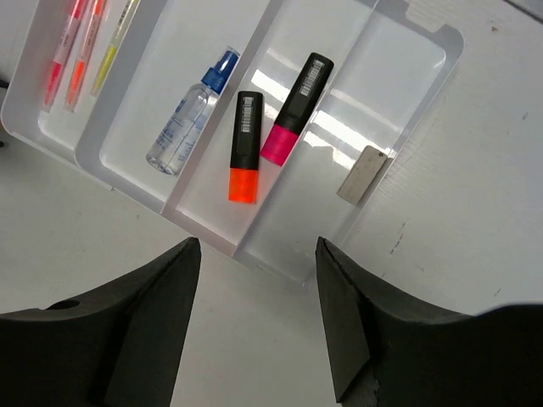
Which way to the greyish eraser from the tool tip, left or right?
Pretty sure it's right.
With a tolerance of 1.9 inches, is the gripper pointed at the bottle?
No.
